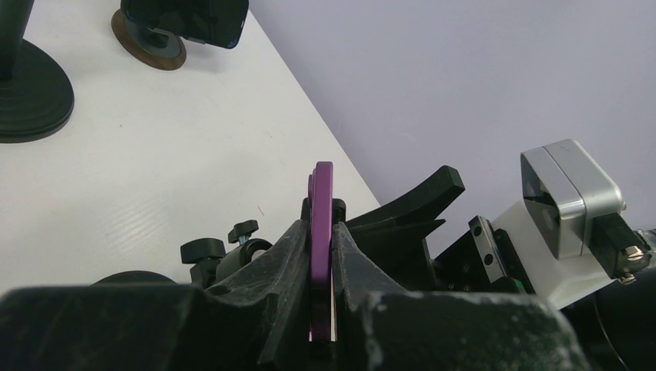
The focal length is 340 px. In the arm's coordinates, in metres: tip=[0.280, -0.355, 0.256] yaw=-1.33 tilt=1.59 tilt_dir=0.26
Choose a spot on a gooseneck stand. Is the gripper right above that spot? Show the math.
Gooseneck stand: pixel (35, 84)
Going straight down, the gripper lands at: (118, 337)
Error right in the picture ≈ -0.155 m
Error up in the picture ≈ 0.182 m
Picture right, in the arm's axes = (cos(yaw), sin(yaw)) = (cos(-1.33), sin(-1.33)) = (0.238, -0.971)
Picture up, in the arm's axes = (-sin(yaw), cos(yaw)) = (0.971, 0.238)
Move = error right × picture right + error up × picture up = -0.155 × (0.238, -0.971) + 0.182 × (0.971, 0.238) = (0.140, 0.194) m
Target = tip + move = (0.280, -0.355) + (0.140, 0.194) = (0.420, -0.161) m
Length of the move = √(0.140² + 0.194²) = 0.239 m
Lined up (within 0.02 m)? 0.239 ≥ 0.02, so no
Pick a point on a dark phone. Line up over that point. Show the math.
Dark phone: pixel (206, 21)
Going straight down, the gripper lands at: (118, 337)
Error right in the picture ≈ -0.069 m, after correcting for the viewing angle (in raw pixels, the point is right of the landing spot)
Error up in the picture ≈ 0.345 m
Picture right, in the arm's axes = (cos(yaw), sin(yaw)) = (cos(-1.33), sin(-1.33)) = (0.238, -0.971)
Picture up, in the arm's axes = (-sin(yaw), cos(yaw)) = (0.971, 0.238)
Move = error right × picture right + error up × picture up = -0.069 × (0.238, -0.971) + 0.345 × (0.971, 0.238) = (0.319, 0.149) m
Target = tip + move = (0.280, -0.355) + (0.319, 0.149) = (0.599, -0.206) m
Length of the move = √(0.319² + 0.149²) = 0.352 m
Lined up already (within 0.02 m)? 0.352 ≥ 0.02, so no
